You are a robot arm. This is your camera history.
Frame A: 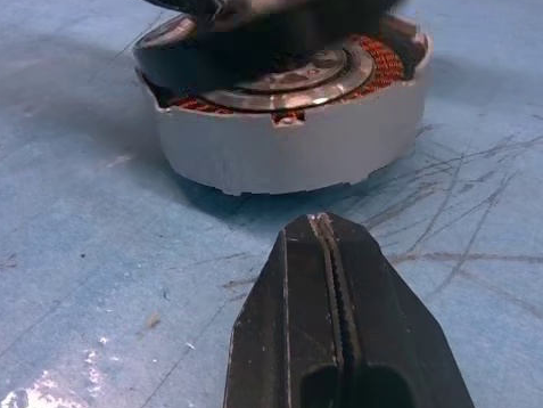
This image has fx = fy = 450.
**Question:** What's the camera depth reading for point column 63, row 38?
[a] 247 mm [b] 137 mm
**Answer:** [a]

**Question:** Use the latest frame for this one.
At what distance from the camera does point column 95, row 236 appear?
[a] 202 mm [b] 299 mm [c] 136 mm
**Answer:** [c]

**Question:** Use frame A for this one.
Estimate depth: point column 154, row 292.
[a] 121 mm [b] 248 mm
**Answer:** [a]

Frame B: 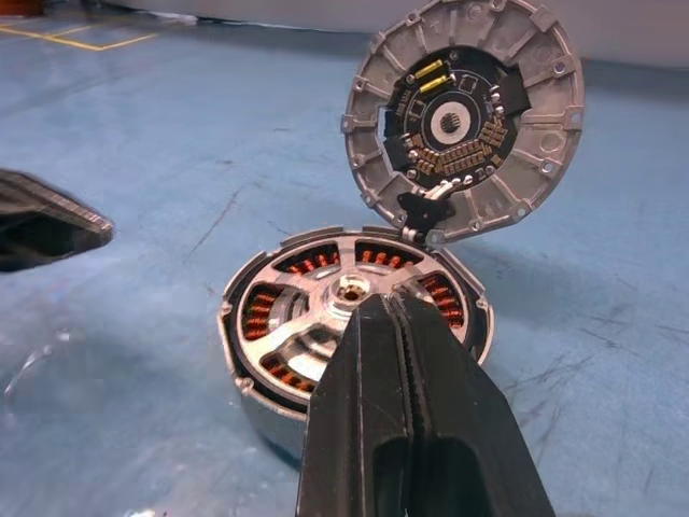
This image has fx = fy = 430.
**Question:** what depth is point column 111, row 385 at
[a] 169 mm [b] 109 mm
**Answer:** [a]

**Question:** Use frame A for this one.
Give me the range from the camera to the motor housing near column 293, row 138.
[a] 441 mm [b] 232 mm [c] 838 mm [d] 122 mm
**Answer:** [d]

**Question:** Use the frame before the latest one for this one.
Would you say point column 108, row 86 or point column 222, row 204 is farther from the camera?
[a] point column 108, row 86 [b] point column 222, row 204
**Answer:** [a]

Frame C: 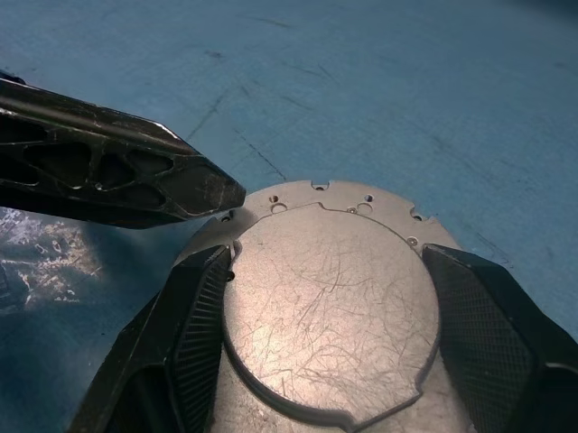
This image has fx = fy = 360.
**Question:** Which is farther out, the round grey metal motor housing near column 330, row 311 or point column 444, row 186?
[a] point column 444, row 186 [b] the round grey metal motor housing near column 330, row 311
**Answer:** [a]

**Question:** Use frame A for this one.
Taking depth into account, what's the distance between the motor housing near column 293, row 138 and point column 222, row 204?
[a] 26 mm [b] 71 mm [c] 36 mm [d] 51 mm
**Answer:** [c]

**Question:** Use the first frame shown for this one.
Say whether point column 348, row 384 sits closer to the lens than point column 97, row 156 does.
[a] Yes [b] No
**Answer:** [a]

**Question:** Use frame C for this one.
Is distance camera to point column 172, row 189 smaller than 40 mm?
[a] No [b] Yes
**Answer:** [a]

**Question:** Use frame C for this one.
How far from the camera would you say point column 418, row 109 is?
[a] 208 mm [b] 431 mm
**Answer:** [a]

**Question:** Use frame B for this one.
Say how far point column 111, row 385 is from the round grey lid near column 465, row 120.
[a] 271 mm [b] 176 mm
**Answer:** [b]

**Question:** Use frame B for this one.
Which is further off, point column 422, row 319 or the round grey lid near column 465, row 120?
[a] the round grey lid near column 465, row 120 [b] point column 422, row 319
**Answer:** [a]

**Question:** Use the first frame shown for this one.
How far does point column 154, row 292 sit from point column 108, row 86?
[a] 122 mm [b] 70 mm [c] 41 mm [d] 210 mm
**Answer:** [a]

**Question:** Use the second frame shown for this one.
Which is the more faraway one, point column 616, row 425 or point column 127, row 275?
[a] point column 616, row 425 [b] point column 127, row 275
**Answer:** [b]

